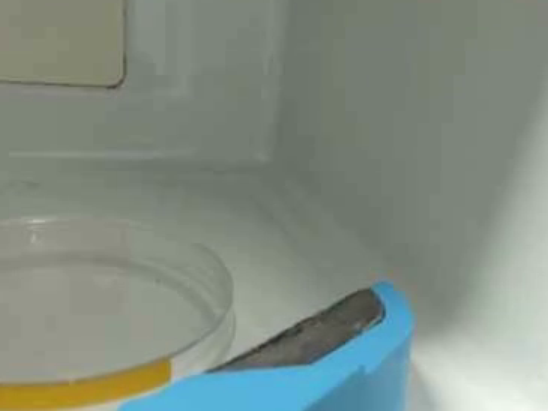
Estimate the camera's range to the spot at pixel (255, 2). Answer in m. 0.342
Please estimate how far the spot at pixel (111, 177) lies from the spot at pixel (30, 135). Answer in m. 0.045
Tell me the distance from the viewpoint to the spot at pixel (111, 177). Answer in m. 0.344
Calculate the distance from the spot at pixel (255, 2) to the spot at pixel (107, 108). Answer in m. 0.092
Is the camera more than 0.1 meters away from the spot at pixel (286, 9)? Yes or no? Yes
